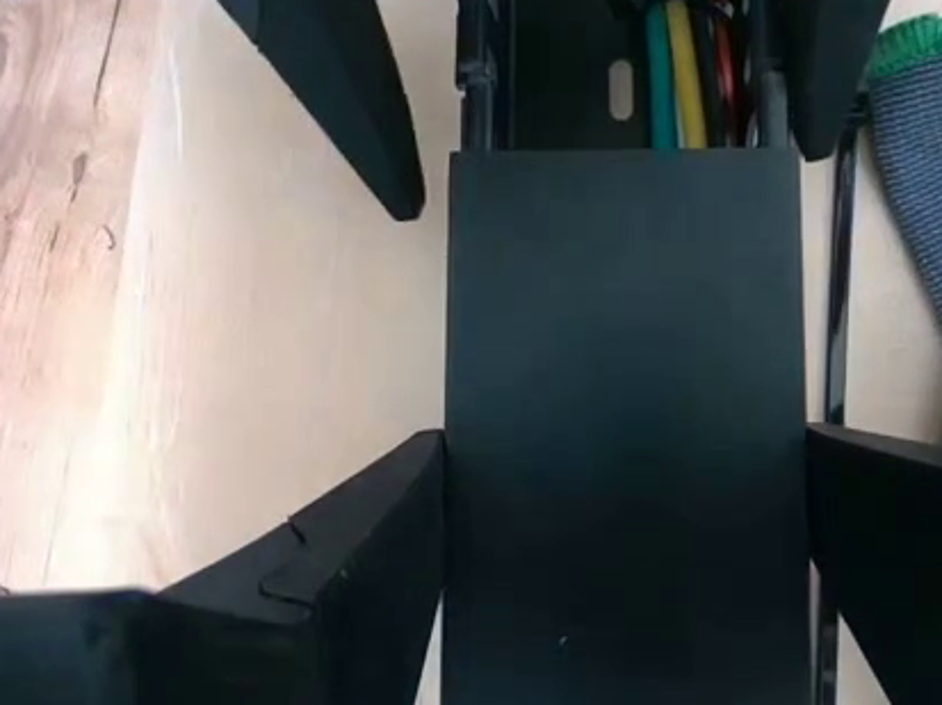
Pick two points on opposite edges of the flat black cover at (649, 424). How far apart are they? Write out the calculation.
Physical size ~ 4.9 cm
Opposite edges: (445, 424), (804, 424)
Apparent size = 804 - 445 = 359 px
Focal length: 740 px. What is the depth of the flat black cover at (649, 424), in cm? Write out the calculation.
Depth = focal length * physical size / apparent size = 740 * 4.9 / 359 = 10.1 cm
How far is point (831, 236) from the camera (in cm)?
14.7
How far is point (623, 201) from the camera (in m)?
0.104
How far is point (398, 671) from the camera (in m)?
0.078
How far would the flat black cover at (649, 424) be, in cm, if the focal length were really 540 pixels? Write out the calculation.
Depth = focal length * physical size / apparent size = 540 * 4.9 / 359 = 7.4 cm
